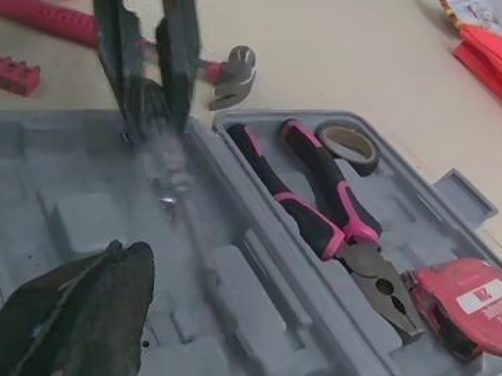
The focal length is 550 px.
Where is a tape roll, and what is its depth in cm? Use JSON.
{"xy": [345, 144], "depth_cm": 34.6}
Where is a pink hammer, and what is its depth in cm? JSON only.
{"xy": [39, 11], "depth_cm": 33.0}
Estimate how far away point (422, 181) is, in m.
0.336
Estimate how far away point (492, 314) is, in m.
0.260
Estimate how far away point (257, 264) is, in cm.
23.5
